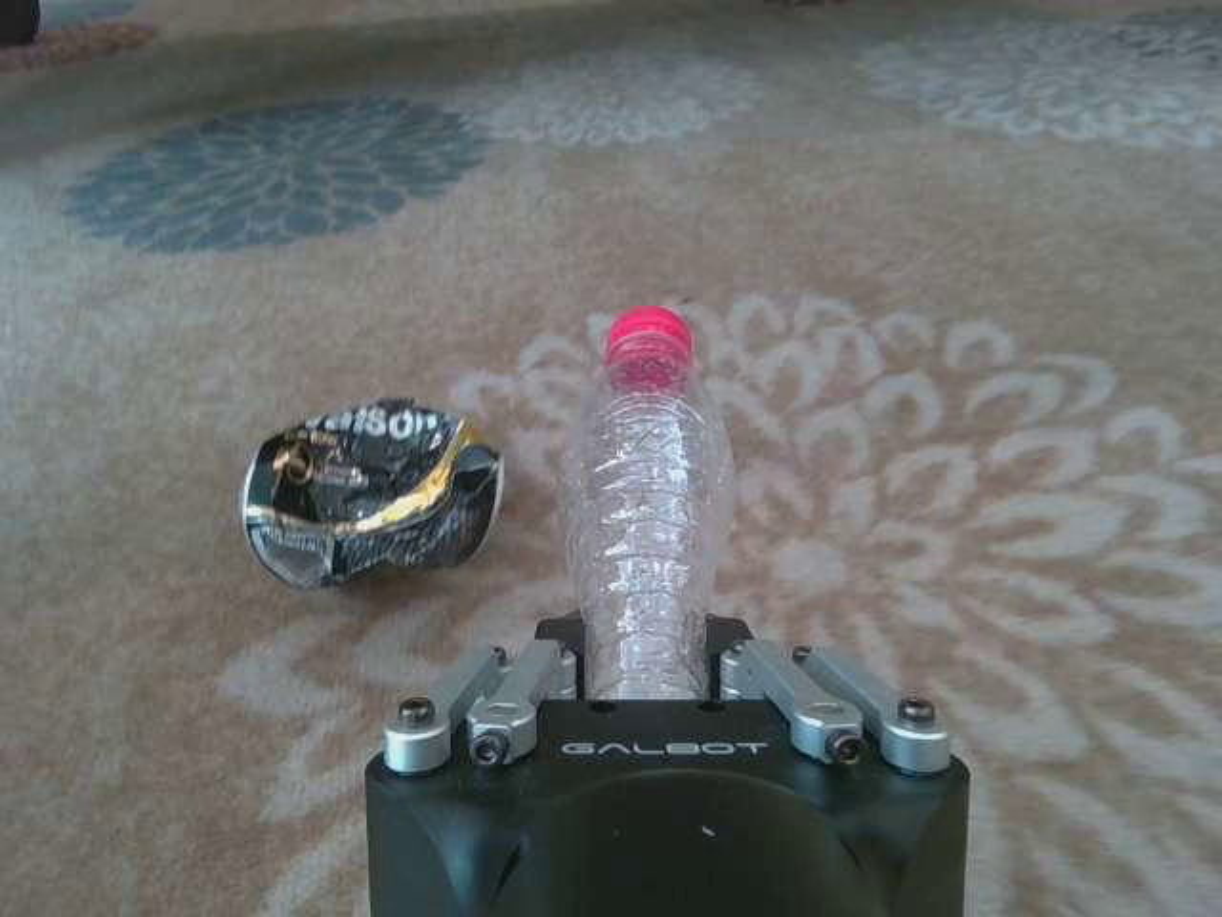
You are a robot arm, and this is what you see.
**Question:** Is the breadth of the wad at (367, 493) smaller than 6 centimetres? (yes/no)
**Answer:** no

**Question:** What's the z-distance of the wad at (367, 493) from the camera? A rough figure will do. Don't use digits.
**Answer:** thirty centimetres

